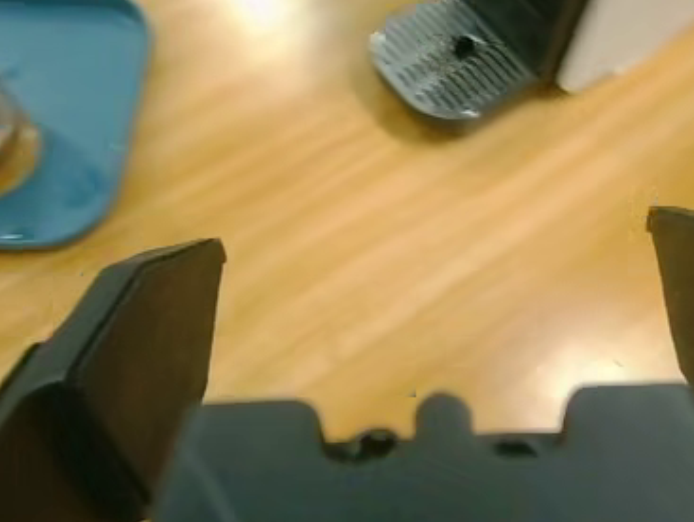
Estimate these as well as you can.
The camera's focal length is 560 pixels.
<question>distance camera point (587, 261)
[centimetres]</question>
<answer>Roughly 29.9 cm.</answer>
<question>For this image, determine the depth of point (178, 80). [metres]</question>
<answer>Roughly 0.357 m.</answer>
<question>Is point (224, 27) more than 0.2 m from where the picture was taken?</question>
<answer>yes</answer>
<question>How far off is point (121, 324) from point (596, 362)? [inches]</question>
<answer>About 9.9 in.</answer>
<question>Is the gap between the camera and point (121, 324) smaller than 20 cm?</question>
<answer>yes</answer>
